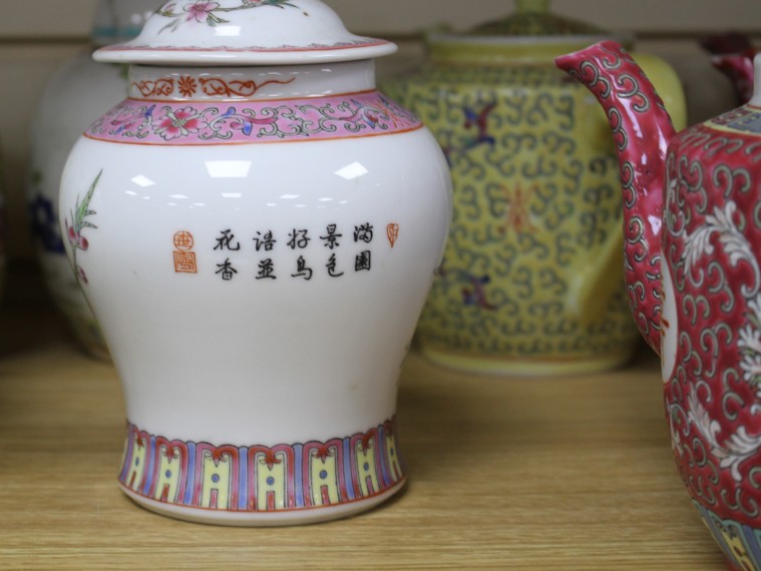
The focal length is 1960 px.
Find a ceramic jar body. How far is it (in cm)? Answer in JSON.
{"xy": [255, 281], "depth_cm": 64.2}
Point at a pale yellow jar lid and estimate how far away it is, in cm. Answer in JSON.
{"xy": [520, 26], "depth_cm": 80.6}
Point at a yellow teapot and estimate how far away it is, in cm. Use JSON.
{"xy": [525, 193], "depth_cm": 79.2}
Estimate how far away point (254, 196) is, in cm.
63.7
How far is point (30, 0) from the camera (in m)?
0.915
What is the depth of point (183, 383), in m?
0.668
